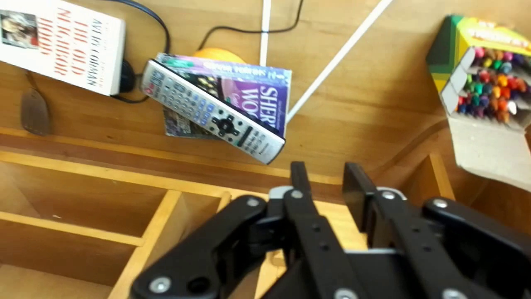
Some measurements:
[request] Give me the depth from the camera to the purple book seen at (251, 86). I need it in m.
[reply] 0.370 metres
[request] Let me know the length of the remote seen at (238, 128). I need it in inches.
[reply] 7.6 inches
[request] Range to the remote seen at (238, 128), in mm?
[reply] 389 millimetres
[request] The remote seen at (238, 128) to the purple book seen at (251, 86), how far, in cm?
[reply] 5.5 centimetres
